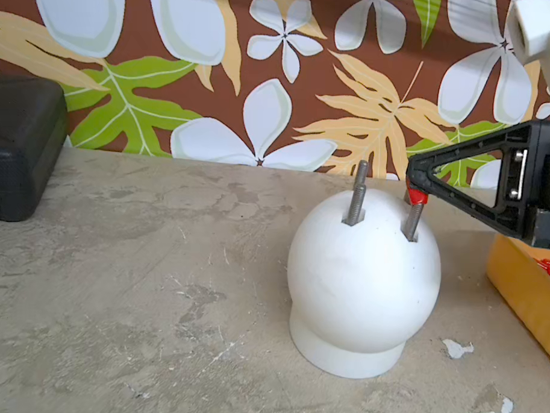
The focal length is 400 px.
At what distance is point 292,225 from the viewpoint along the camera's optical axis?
463 mm

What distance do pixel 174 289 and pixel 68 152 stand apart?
0.251 m

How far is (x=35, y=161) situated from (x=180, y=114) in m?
0.205

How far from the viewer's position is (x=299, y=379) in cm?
29.2

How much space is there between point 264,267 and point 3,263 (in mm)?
192

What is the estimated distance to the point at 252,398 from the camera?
0.276 meters

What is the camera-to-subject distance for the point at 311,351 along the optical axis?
0.981ft

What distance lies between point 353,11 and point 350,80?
0.276 feet

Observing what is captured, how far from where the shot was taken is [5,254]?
1.229 ft

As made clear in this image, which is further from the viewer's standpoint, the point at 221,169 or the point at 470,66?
the point at 470,66

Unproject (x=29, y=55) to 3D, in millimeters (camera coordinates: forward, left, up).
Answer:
(534, 253, 150)

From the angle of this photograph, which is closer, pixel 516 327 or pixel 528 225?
pixel 528 225

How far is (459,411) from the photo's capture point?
0.899 feet

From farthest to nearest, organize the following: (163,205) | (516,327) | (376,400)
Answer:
(163,205) → (516,327) → (376,400)

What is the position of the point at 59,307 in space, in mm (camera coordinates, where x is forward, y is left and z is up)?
(332, 145, -68)

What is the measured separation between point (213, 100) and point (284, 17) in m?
0.136

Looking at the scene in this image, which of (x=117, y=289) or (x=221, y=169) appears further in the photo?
(x=221, y=169)

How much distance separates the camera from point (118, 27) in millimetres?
529

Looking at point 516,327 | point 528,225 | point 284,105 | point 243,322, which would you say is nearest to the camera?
point 528,225

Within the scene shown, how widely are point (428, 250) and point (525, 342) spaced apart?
0.184 m

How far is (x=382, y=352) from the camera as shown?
280mm

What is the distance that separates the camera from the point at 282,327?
1.091 feet

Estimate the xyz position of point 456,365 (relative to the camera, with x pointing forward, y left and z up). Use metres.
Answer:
(0.313, -0.154, -0.127)
